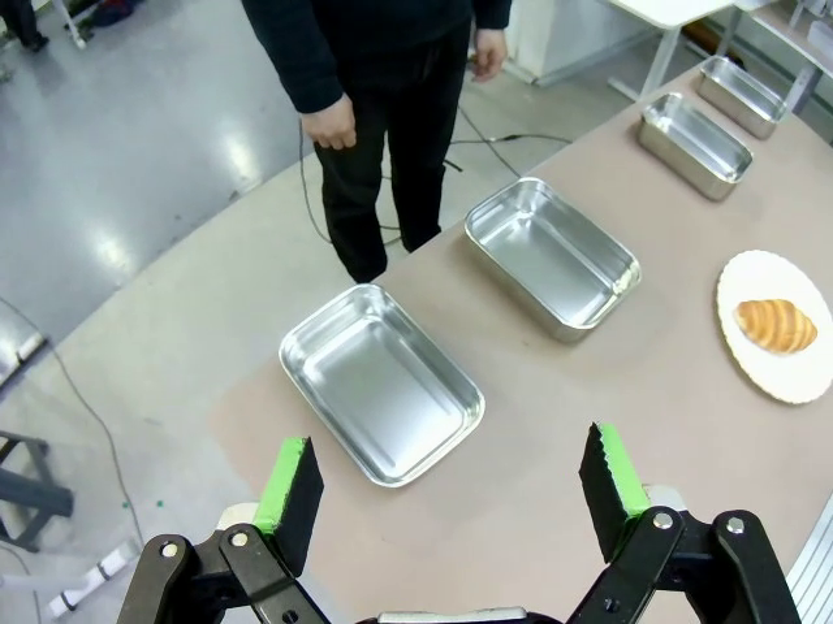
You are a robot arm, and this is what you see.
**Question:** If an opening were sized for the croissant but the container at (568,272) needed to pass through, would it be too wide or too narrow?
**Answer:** too narrow

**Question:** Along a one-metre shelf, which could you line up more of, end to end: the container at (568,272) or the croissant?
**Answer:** the croissant

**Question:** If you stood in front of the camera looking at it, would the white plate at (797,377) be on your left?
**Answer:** yes

